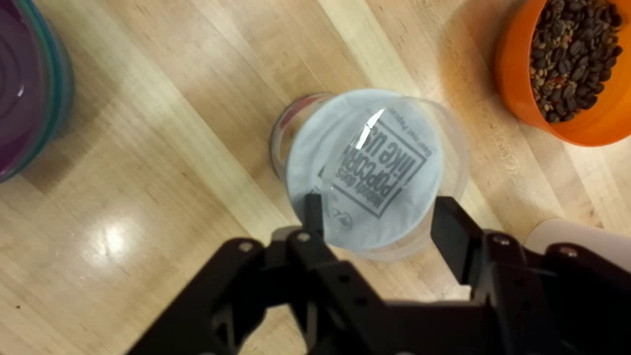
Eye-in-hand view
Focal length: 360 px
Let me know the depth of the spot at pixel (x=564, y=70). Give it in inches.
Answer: 10.2
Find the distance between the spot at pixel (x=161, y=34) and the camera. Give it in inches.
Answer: 8.6
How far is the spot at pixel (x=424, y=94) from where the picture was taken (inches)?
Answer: 10.2
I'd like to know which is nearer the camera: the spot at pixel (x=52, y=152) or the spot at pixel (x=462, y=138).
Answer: spot at pixel (x=52, y=152)
